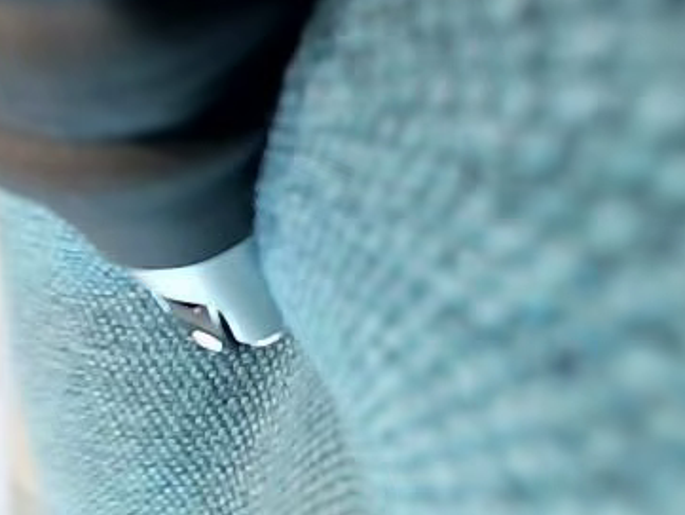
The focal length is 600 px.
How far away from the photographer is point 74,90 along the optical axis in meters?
0.059

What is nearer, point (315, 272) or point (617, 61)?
point (617, 61)

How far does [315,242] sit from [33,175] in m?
0.037

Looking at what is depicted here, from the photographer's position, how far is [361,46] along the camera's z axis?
56 mm

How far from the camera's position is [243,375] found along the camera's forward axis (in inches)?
3.87

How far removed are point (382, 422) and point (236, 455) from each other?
48 millimetres

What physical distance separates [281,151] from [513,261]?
3.5 centimetres

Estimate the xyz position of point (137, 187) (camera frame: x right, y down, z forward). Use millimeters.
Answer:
(-26, -9, 75)

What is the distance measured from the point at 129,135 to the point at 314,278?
0.027m

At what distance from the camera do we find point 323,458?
0.264ft

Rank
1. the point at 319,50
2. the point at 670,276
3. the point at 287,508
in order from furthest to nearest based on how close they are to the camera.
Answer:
the point at 287,508, the point at 319,50, the point at 670,276

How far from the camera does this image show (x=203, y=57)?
0.194 ft

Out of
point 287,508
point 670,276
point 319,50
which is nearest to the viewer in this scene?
point 670,276

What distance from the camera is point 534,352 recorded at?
4.7 centimetres

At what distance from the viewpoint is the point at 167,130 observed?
0.218ft

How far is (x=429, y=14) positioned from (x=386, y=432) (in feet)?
0.129

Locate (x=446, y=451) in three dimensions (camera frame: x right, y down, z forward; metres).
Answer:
(0.009, 0.016, 0.052)

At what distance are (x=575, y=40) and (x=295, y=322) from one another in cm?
5.0

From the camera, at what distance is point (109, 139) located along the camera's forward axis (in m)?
0.068

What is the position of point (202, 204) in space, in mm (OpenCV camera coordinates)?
(-19, -7, 79)

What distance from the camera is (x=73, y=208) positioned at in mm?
78

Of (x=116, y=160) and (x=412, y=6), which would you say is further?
(x=116, y=160)

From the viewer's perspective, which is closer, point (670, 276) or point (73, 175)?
point (670, 276)
